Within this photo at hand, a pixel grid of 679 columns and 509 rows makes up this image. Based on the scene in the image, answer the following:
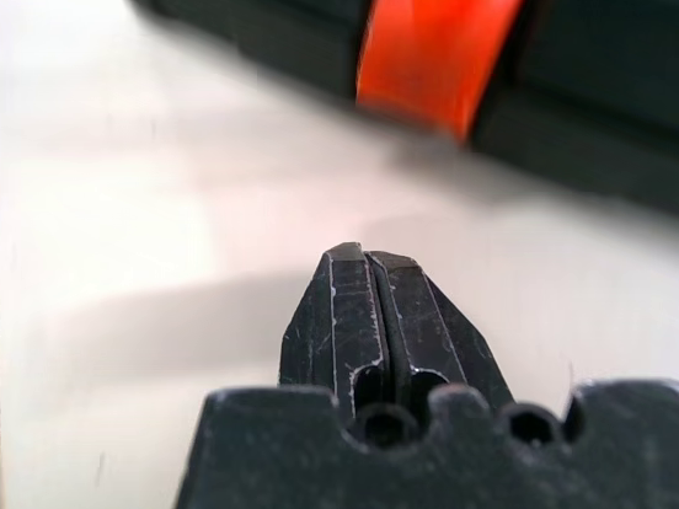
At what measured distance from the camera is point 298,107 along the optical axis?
142 mm

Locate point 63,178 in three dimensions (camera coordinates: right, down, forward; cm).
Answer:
(-7.1, -2.0, 12.3)

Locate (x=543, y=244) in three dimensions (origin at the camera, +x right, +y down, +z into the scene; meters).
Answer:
(0.048, -0.003, 0.116)

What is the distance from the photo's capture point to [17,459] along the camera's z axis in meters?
0.091

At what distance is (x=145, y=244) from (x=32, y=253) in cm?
2.6

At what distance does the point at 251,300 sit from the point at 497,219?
6.2cm

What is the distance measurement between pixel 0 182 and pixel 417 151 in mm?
110

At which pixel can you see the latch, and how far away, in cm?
(439, 30), 9.1 cm

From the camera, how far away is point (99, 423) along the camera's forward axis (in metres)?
0.094

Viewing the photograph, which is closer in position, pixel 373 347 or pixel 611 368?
pixel 373 347

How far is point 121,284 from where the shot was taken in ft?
0.358

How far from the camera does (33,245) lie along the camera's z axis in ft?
0.367

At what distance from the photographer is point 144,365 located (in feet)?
0.329

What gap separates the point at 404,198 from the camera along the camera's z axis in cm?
12.1

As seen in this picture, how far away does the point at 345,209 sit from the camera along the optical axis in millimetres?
121

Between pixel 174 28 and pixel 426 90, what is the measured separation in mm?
98

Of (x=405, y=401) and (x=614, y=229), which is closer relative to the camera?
(x=405, y=401)

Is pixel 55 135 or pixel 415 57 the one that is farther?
pixel 55 135
